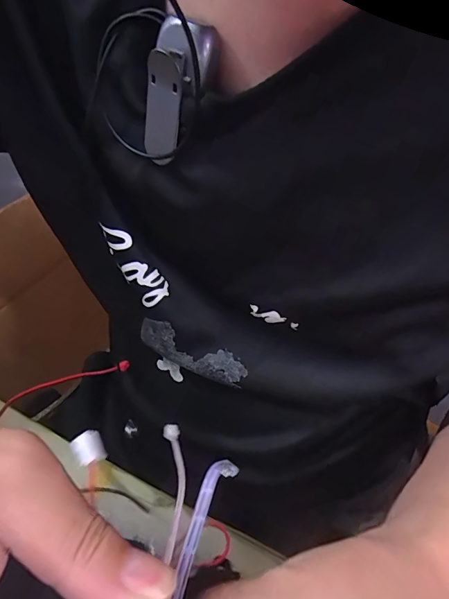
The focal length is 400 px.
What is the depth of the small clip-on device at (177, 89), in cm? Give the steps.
Endpoints: (205, 25), (150, 158)
Actual span: about 6.0 cm
Span in the image = sqrt((205 - 150)^2 + (158 - 25)^2) = 144 px
Depth = focal length * actual span / span in the image = 400 * 6.0 / 144 = 16.7 cm
